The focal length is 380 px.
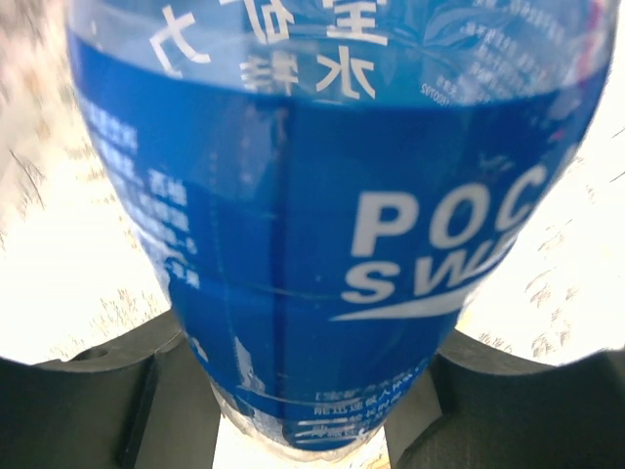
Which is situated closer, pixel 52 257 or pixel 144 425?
pixel 144 425

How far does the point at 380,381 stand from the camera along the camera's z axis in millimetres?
67

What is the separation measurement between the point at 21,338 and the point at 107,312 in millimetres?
53

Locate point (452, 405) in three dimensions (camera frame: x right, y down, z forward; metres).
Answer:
(0.027, 0.030, 0.069)

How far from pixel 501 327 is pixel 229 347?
217mm

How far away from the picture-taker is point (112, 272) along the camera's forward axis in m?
0.238

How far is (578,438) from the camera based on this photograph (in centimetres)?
4.0

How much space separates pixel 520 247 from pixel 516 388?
0.223 metres

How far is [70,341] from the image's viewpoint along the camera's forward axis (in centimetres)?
22.8

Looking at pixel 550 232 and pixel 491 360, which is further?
pixel 550 232

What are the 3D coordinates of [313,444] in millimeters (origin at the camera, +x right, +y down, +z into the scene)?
(2, 46, 85)

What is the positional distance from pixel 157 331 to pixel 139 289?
0.531 feet

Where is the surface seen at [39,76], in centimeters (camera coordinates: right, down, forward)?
(-19.0, -11.5, 27.0)

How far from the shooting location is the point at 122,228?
0.245 metres

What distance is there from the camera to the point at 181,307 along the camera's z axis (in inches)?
2.51

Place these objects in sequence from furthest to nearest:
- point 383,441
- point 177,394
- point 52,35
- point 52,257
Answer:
point 52,35 → point 52,257 → point 383,441 → point 177,394

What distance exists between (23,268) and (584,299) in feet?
1.154

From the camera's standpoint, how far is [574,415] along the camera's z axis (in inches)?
1.60

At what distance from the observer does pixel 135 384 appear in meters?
0.066

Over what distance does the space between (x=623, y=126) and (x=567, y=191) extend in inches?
2.62

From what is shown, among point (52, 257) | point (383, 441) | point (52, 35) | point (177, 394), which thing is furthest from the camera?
point (52, 35)

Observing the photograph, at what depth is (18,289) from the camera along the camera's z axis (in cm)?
23.5
